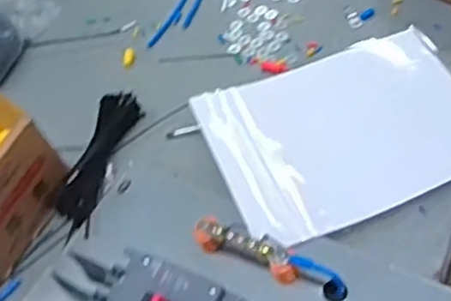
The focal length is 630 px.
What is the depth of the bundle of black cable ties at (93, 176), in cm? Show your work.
Edges: (134, 94), (66, 244)
Real size ≈ 18.3 cm
Size in the image = sqrt((134 - 66)^2 + (244 - 94)^2) = 165 px
Depth = focal length * real size / size in the image = 630 * 18.3 / 165 = 69.9 cm
